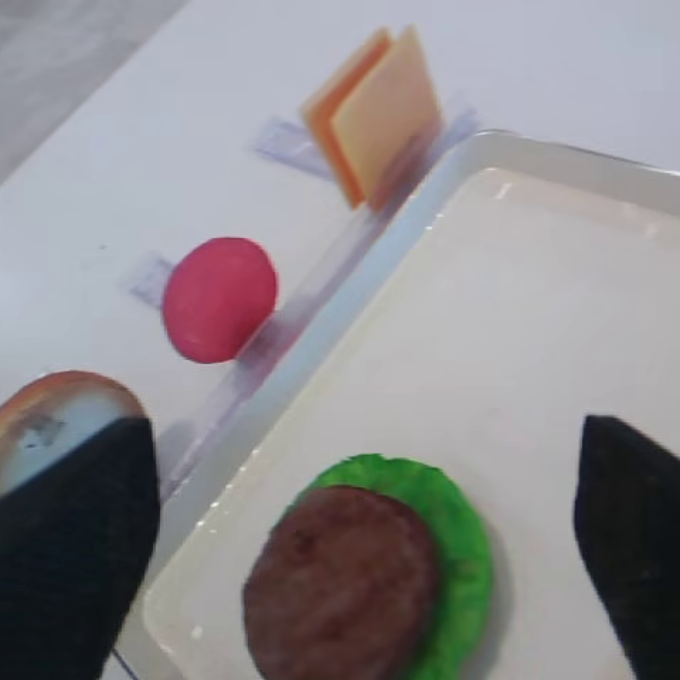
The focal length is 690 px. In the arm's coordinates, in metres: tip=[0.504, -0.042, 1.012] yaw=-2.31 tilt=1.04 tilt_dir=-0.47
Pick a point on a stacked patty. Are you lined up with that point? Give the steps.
Stacked patty: pixel (343, 582)
Where the gripper would land if it went straight down: (580, 657)
Offset right in the picture ≈ -0.095 m
Offset up in the picture ≈ 0.031 m
Picture right, in the arm's axes = (cos(yaw), sin(yaw)) = (cos(-2.31), sin(-2.31)) = (-0.674, -0.739)
Picture up, in the arm's axes = (-sin(yaw), cos(yaw)) = (0.739, -0.674)
Move = offset right · picture right + offset up · picture up = -0.095 · (-0.674, -0.739) + 0.031 · (0.739, -0.674) = (0.087, 0.049) m
Goal = tip + move = (0.504, -0.042) + (0.087, 0.049) = (0.591, 0.007) m
Length of the move = √(0.087² + 0.049²) = 0.100 m
Lined up (within 0.02 m)? 0.100 ≥ 0.02, so no
